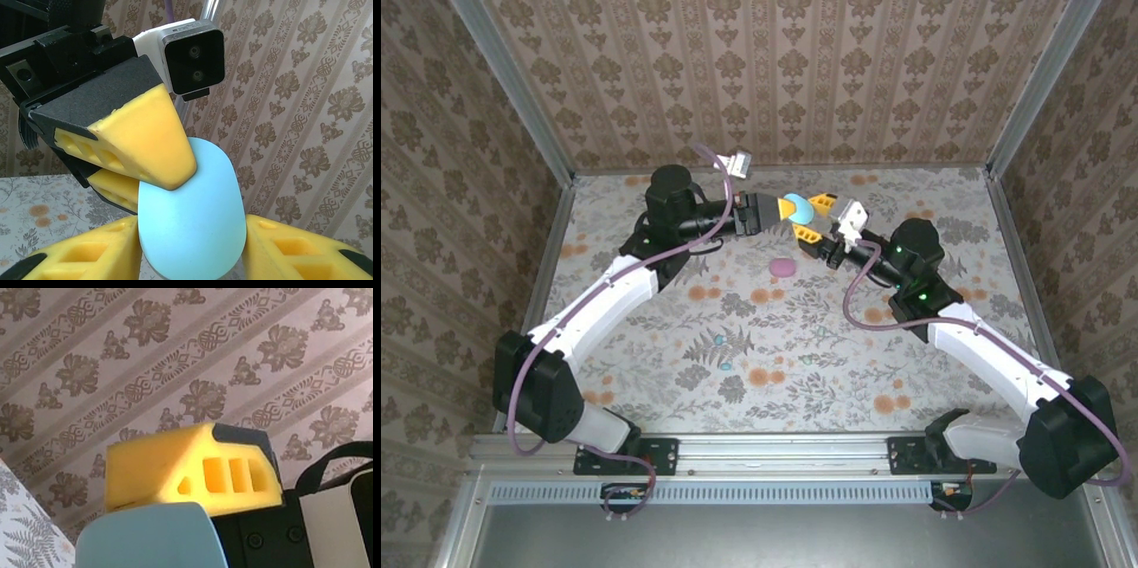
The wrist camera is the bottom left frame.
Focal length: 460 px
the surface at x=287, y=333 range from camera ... 66 cm
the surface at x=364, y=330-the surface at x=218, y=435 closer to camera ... the surface at x=218, y=435
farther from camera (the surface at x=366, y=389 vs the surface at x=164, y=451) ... the surface at x=366, y=389
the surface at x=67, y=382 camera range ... 70 cm
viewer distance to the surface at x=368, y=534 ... 16 cm
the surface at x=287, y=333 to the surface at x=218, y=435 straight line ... 55 cm
